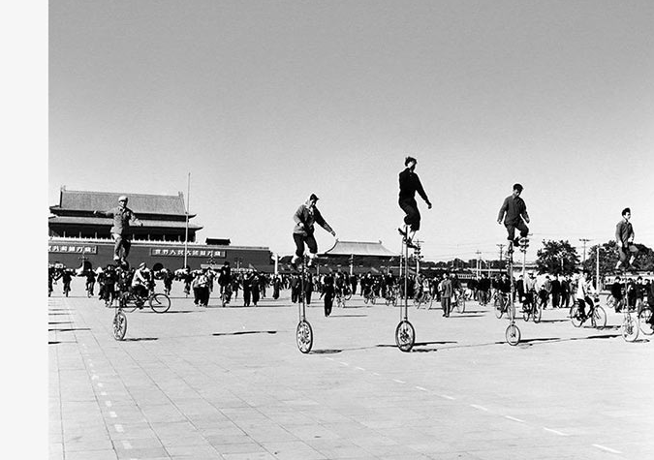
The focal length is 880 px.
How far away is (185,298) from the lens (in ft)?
101

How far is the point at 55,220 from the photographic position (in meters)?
56.7

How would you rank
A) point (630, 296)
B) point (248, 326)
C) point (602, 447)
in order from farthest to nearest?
point (248, 326) > point (630, 296) > point (602, 447)

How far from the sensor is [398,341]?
41.0 feet

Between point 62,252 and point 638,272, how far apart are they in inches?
1657

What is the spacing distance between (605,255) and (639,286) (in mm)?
1835

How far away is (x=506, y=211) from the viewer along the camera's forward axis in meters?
11.6

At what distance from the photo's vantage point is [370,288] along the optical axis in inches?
1187

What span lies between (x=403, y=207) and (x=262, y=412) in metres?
3.03

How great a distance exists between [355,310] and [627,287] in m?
11.5

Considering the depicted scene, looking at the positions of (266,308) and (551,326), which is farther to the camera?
(266,308)

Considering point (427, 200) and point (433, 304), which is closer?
point (427, 200)

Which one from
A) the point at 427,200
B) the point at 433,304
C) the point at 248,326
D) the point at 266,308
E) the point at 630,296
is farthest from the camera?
the point at 433,304

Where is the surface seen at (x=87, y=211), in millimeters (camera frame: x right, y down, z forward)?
(-15599, -1205, 57878)

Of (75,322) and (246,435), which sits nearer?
(246,435)

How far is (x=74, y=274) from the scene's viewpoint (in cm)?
4242

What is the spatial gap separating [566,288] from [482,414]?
68.4ft

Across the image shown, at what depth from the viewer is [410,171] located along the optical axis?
9.22m

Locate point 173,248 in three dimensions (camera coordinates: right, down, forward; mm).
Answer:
(-9569, 1149, 55357)

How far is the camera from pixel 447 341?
14.4 metres

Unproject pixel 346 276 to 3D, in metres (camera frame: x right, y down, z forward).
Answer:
(0.75, 1.79, 33.90)

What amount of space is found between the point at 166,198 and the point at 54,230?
26.5 ft

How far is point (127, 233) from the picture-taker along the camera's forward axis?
1102 cm
